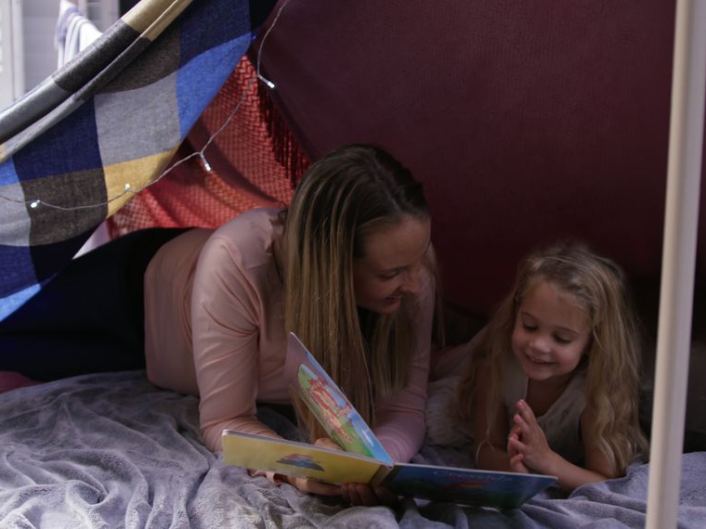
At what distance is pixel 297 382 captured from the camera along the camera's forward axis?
1.09 meters

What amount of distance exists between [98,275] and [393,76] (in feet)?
1.89

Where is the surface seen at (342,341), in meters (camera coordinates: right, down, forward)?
(-0.01, 0.10, 1.18)

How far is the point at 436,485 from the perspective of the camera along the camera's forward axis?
3.41 ft

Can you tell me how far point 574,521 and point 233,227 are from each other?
564 millimetres

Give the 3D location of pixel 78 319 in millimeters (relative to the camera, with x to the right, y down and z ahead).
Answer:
(-450, 91, 1592)

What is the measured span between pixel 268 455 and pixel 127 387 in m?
0.61

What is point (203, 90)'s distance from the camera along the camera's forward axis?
1.26m

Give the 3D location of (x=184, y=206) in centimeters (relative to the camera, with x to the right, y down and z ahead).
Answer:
(-33, -11, 189)

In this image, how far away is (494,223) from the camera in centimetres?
166

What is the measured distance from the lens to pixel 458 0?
1.42 metres

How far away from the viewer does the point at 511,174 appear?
5.22ft

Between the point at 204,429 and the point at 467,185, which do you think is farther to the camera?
the point at 467,185

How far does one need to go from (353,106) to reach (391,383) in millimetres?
525

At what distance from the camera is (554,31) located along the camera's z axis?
1.39m

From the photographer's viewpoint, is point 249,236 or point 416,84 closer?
point 249,236

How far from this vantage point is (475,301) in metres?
1.74

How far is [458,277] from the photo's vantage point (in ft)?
5.73

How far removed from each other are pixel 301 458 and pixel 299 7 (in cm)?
77

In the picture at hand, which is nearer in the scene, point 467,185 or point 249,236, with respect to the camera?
point 249,236

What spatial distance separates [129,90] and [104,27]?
1.42 m
